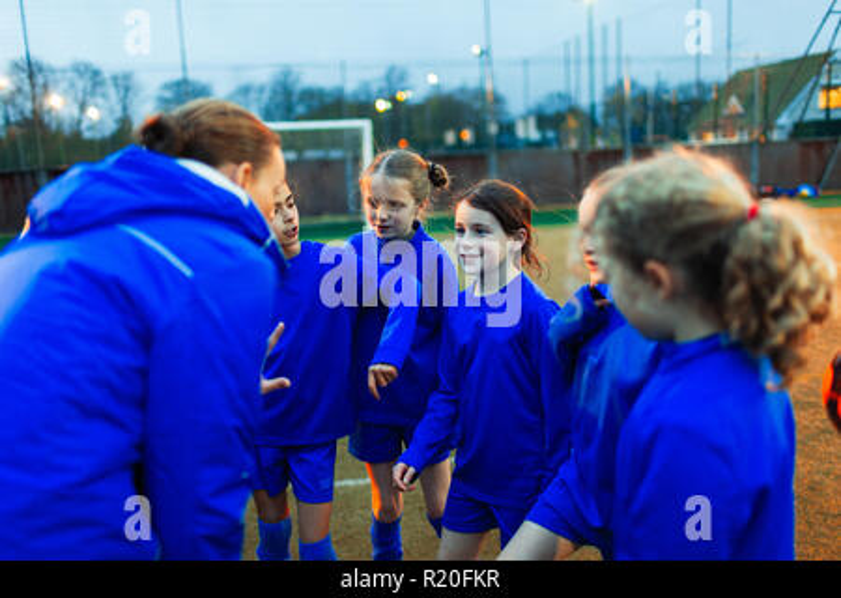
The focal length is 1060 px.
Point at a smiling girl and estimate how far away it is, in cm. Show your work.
Pixel: (417, 382)
Opposite edges: (395, 557), (402, 150)
Size in pixels = √((402 − 395)² + (557 − 150)²) = 407 px
True size ≈ 101.3 cm
Depth = focal length × true size / size in pixels = 1060 × 101.3 / 407 = 263.8 cm
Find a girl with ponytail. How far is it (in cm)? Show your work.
Pixel: (711, 357)
Opposite edges: (703, 156), (714, 555)
Size in pixels = √((714 − 703)² + (555 − 156)²) = 399 px
True size ≈ 60.8 cm
Depth = focal length × true size / size in pixels = 1060 × 60.8 / 399 = 161.5 cm
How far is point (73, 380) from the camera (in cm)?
162.3
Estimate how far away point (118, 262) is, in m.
1.64
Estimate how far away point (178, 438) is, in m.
1.64
